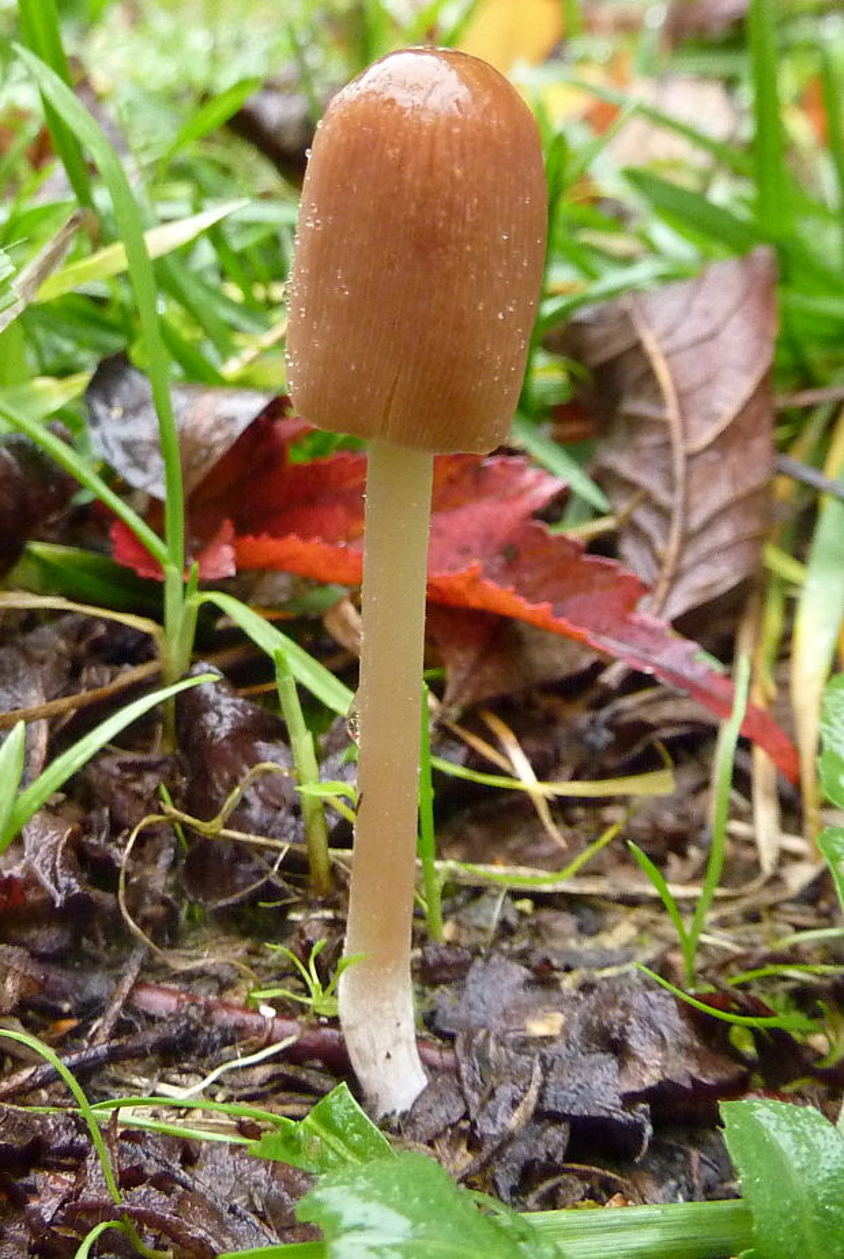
### Which has the larger distance to the camera, the mushroom stem at (388, 776) or the red serrated leaf at (459, 553)?
The red serrated leaf is deeper.

### What is the Euclidean distance between the blade of grass in foreground at (146, 328) and the mushroom at (410, 391)? A rough figure will do.
Roughly 0.04 m in a straight line.

### What is the direct line distance between the red serrated leaf at (459, 553) and the mushroom stem at (388, 776)? A rough figure will do.
Close to 0.04 m.

### The mushroom — how long is it? A rough figure will do.
I'd say 0.08 m.

### Actual length of the mushroom stem at (388, 776), please. A rough figure will do.
I'd guess 0.05 m.

### Let me know the depth of the mushroom. A rough figure will do.
Estimated at 0.12 m.

